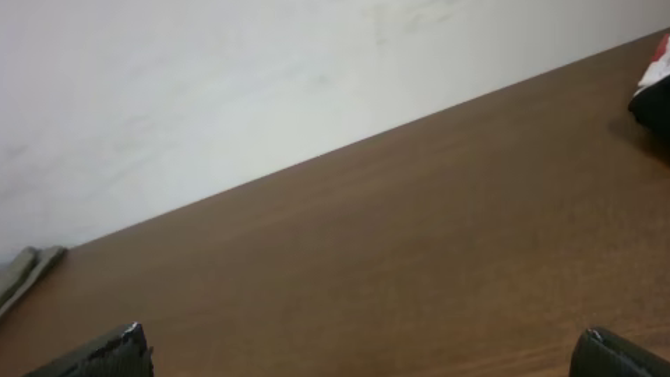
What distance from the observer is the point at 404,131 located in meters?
0.605

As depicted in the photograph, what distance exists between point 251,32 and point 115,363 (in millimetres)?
546

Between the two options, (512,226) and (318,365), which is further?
(512,226)

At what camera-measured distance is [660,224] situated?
30.0 cm

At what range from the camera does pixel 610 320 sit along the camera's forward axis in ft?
0.853

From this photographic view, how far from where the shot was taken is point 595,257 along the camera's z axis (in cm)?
30.2

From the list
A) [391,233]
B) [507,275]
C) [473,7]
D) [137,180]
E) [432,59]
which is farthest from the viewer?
[137,180]

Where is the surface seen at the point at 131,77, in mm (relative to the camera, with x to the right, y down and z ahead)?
(-270, -149, 617)

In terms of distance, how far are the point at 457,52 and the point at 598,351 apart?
0.538m

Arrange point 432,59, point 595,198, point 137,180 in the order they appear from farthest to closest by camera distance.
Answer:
point 137,180
point 432,59
point 595,198

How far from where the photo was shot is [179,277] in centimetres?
53.1

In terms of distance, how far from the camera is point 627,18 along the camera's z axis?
53.4cm

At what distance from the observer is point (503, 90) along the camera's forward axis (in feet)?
1.922

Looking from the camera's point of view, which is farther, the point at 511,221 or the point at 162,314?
the point at 162,314

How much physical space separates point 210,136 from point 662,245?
548mm

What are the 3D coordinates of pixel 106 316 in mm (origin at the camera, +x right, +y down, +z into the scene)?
(-257, 144, 526)

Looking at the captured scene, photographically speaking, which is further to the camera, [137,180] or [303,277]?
[137,180]

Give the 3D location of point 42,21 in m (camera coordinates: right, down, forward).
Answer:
(-0.370, -0.212, 0.589)

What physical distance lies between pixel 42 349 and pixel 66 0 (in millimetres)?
417

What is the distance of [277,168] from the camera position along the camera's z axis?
0.670 m

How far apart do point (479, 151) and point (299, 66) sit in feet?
0.852

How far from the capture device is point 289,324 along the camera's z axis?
38.2 cm

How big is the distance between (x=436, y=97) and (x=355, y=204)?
0.206m
